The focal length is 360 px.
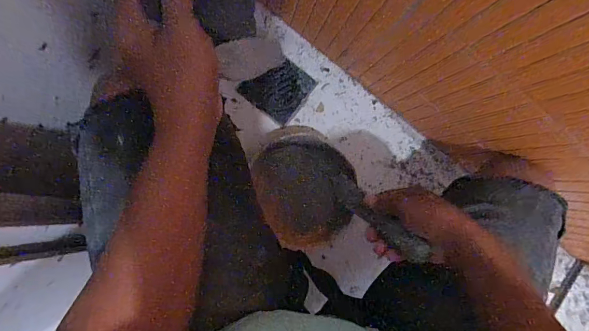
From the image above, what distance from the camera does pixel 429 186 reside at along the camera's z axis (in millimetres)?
695

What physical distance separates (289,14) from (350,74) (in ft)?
0.514

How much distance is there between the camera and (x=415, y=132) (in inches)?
27.76

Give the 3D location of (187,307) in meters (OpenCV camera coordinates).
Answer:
(-0.088, 0.118, 0.299)

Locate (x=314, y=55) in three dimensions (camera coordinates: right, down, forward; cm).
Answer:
(3.7, -20.3, 67.1)

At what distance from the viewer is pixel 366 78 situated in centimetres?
68.1

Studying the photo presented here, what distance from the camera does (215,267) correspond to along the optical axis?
0.328m

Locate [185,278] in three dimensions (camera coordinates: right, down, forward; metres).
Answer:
(-0.093, 0.097, 0.307)

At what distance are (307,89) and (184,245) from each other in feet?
1.389

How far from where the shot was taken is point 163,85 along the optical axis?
0.353 metres

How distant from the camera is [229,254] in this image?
343 millimetres

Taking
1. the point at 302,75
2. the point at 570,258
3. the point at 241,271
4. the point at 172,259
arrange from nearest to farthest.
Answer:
the point at 172,259 → the point at 241,271 → the point at 302,75 → the point at 570,258

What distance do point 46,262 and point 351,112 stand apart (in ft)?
1.704

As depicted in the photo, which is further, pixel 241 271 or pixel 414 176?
pixel 414 176

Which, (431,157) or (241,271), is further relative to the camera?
(431,157)

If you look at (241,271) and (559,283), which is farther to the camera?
(559,283)

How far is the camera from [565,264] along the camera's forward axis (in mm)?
744

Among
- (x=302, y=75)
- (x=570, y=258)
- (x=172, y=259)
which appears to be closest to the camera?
(x=172, y=259)

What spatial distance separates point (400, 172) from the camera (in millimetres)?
695

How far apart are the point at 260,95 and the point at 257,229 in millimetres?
324

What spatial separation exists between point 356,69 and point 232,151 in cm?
38.2

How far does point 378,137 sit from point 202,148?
16.47 inches

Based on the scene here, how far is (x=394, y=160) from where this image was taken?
69.5cm
